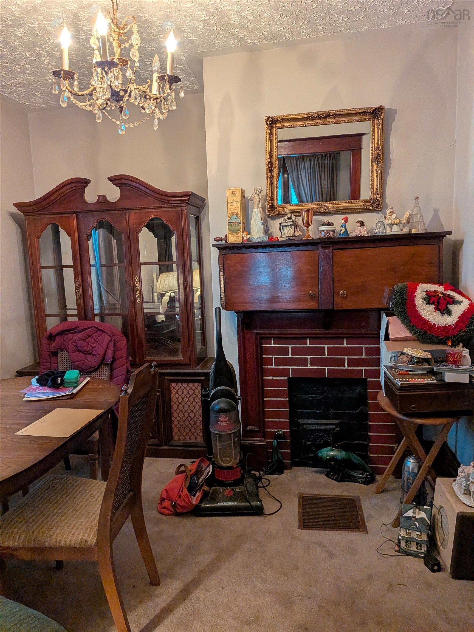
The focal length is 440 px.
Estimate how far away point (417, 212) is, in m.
2.293
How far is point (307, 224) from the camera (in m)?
2.472
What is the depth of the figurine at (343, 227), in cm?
247.5
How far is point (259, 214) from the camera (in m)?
2.514
